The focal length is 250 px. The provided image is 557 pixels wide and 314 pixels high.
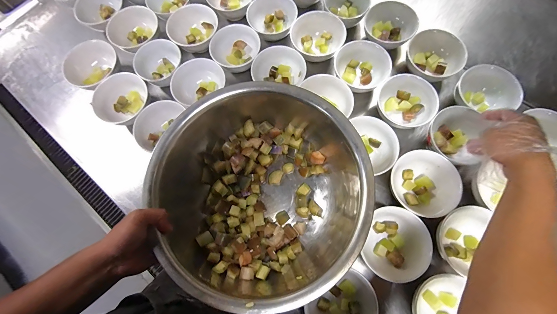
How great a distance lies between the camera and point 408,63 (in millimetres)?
581

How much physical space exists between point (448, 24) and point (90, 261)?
86.7cm

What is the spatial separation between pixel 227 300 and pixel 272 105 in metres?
0.361

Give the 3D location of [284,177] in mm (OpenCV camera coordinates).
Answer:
(12, 40, 480)

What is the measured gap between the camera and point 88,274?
0.316 meters

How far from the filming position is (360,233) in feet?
1.121

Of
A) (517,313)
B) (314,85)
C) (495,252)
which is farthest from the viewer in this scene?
(314,85)

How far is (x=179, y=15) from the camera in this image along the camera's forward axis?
24.15 inches

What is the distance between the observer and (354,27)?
0.638 meters

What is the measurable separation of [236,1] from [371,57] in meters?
0.380

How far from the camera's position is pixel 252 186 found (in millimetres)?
463

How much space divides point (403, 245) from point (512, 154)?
224mm

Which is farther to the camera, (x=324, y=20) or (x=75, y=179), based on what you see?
(x=75, y=179)

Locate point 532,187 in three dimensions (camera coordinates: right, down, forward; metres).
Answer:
(0.300, 0.037, 0.298)

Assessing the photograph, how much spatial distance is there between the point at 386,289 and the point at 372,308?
2.40 inches

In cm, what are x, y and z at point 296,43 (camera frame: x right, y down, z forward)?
(4.2, -27.2, 60.5)

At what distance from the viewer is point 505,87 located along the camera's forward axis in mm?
512

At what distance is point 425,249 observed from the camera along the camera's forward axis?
42.9 cm

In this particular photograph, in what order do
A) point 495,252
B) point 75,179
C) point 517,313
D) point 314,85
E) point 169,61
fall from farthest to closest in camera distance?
point 75,179, point 169,61, point 314,85, point 495,252, point 517,313

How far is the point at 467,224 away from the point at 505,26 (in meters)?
0.518

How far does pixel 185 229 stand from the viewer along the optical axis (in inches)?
20.40

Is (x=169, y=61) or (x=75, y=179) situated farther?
(x=75, y=179)

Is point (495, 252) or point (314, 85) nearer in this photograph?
point (495, 252)
